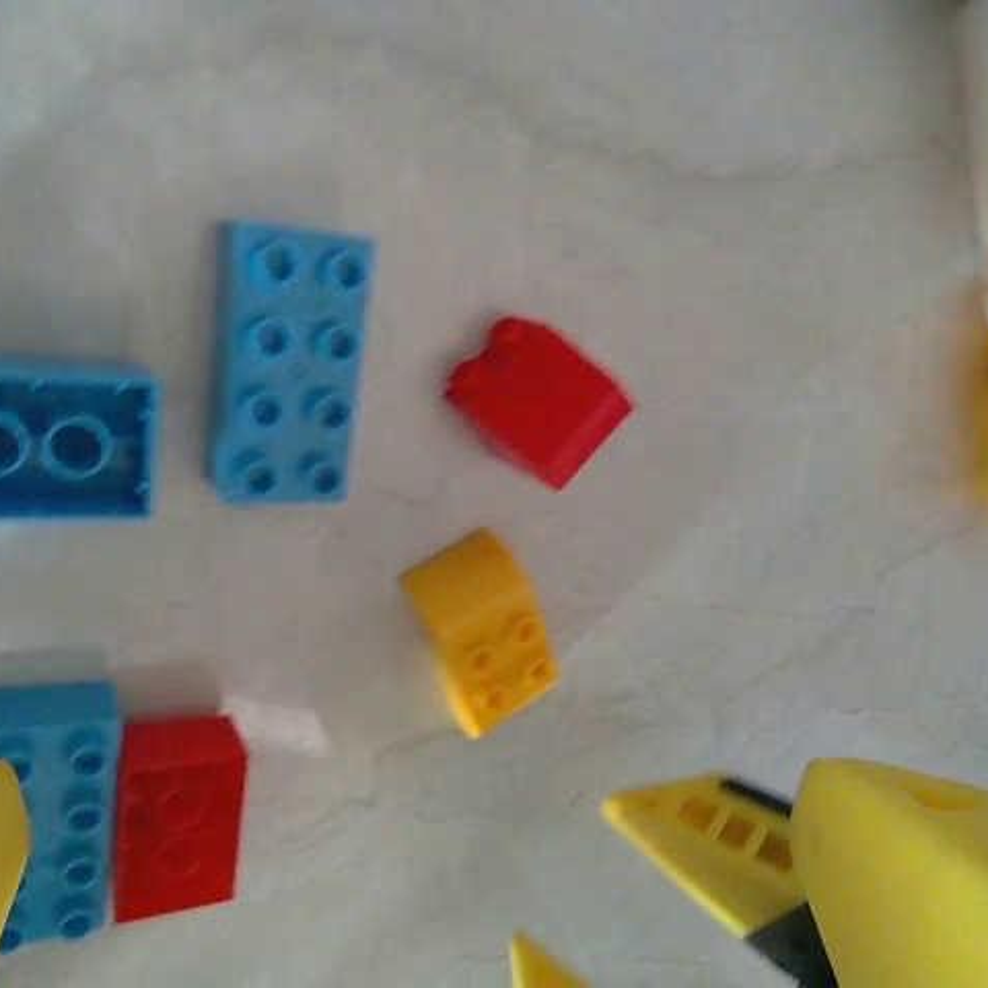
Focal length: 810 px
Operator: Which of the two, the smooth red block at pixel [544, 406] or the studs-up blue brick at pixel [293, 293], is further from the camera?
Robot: the smooth red block
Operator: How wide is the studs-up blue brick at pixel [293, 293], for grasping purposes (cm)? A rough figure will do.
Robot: roughly 3 cm
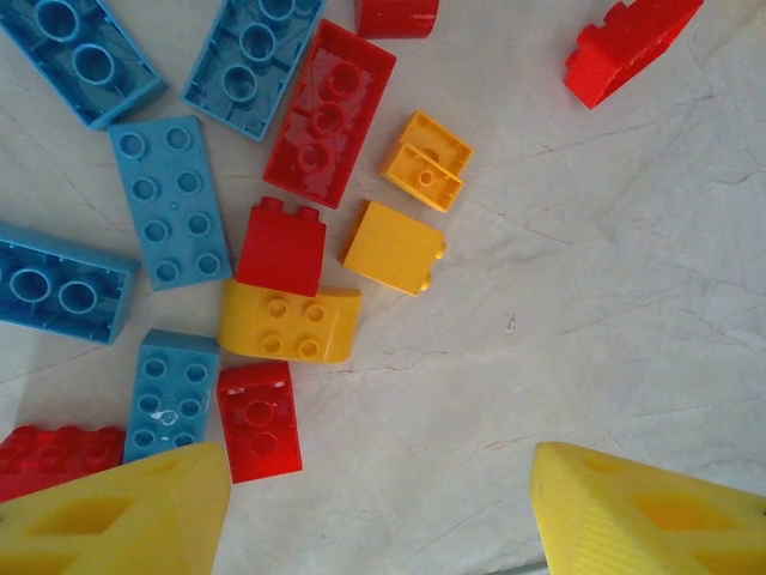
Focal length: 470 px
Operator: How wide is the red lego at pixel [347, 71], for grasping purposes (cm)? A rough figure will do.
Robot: roughly 3 cm
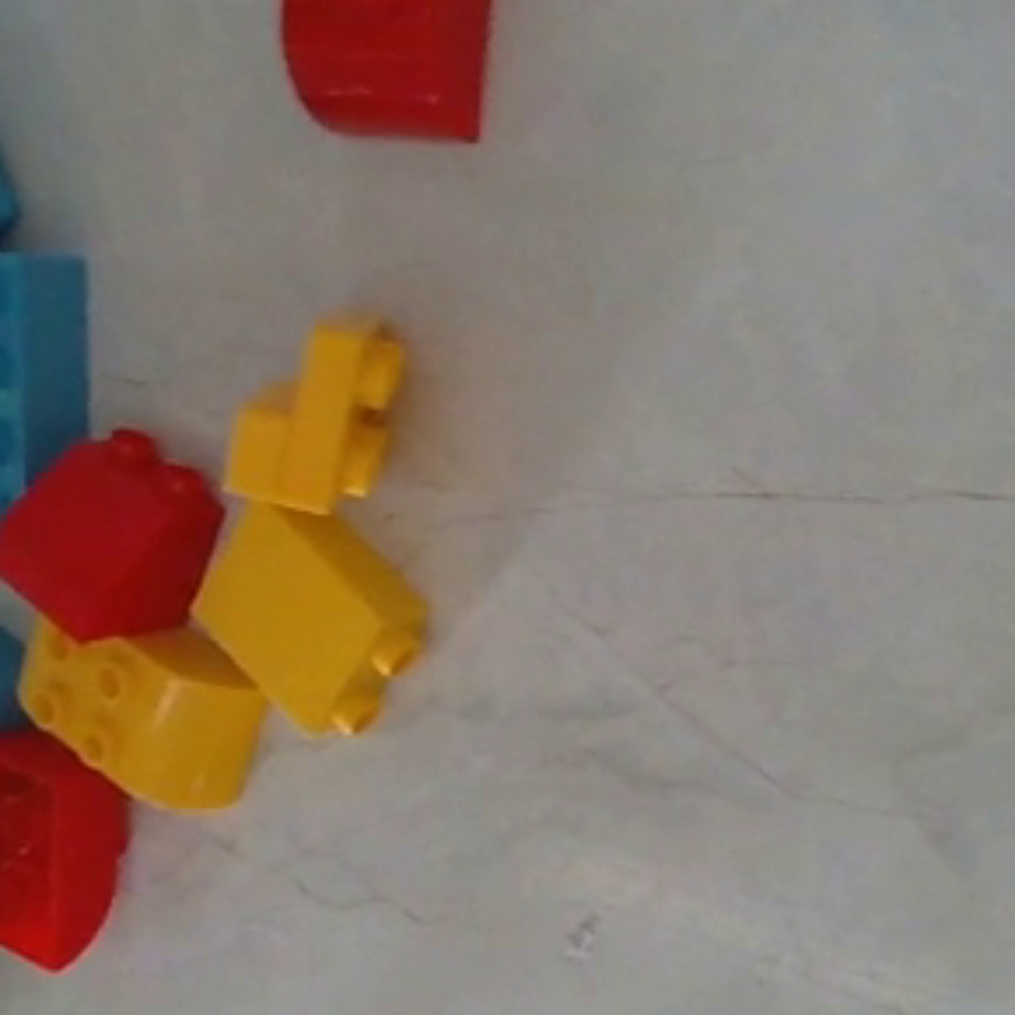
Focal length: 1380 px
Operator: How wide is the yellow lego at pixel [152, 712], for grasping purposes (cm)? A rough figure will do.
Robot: roughly 3 cm
